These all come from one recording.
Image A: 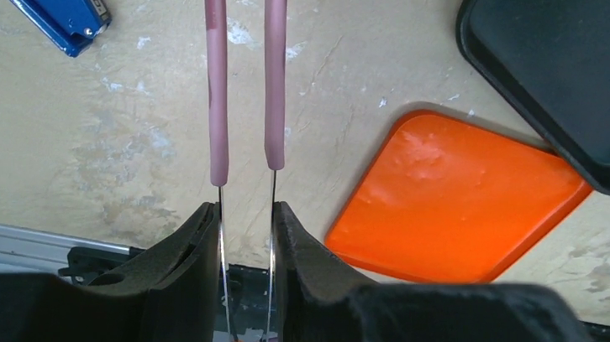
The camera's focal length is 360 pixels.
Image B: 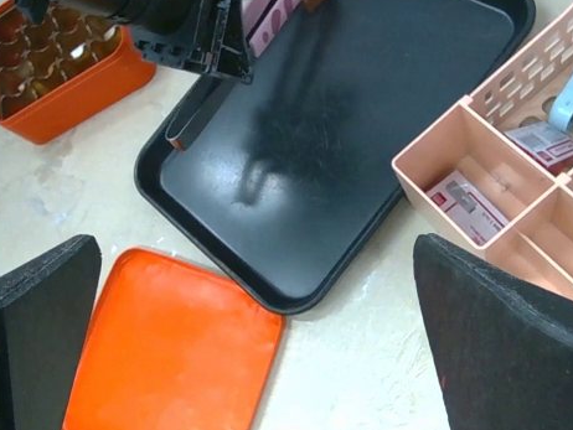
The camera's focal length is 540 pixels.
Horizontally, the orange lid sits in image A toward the right.
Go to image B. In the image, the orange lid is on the left.
